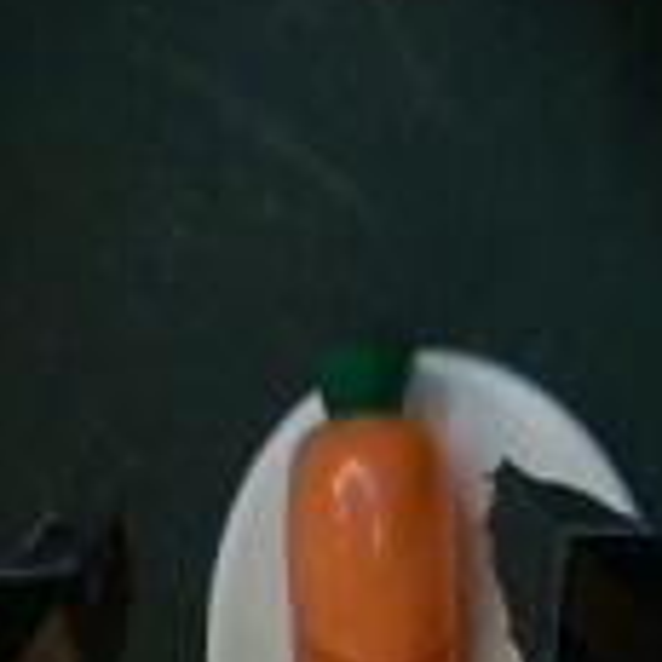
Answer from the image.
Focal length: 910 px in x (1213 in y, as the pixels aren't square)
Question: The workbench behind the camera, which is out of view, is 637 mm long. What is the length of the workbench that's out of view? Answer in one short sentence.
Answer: The workbench is 637 mm long.

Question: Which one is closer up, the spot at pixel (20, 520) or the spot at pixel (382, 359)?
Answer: the spot at pixel (382, 359)

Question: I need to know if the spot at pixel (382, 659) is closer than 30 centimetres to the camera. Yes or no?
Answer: yes

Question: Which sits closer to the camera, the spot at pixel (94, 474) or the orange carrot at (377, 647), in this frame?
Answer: the orange carrot at (377, 647)

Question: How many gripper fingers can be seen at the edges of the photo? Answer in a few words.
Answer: Two gripper fingers

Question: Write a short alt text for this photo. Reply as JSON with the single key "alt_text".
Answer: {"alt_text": "A shiny orange toy carrot with a green top on a white plate, between two dark gripper fingers"}

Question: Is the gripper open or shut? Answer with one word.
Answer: Open

